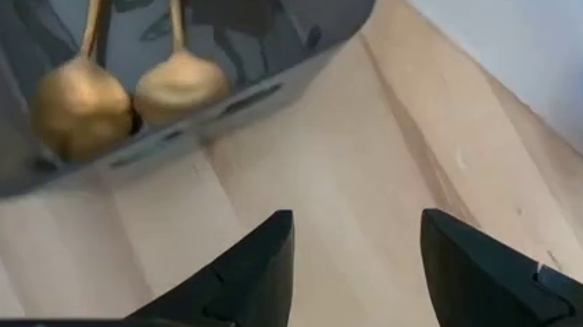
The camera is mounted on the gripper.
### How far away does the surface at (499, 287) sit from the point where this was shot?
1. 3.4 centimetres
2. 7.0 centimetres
2. 7.0 centimetres

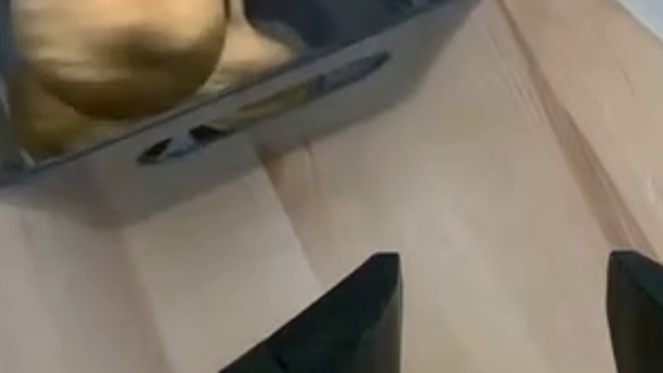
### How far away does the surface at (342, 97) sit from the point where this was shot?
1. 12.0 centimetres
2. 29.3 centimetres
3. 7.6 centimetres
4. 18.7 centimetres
4. 18.7 centimetres

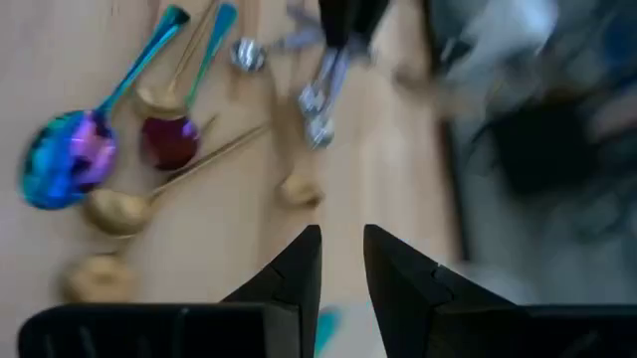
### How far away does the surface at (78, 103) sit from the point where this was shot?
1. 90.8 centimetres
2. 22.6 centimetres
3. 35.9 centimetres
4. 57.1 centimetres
2. 22.6 centimetres

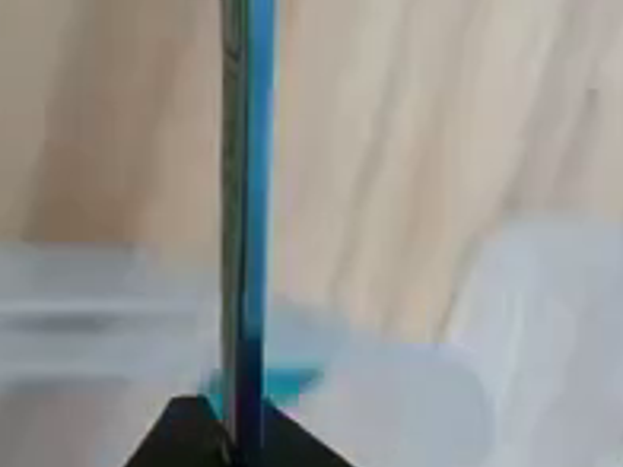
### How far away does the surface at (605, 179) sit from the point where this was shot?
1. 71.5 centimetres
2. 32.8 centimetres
2. 32.8 centimetres

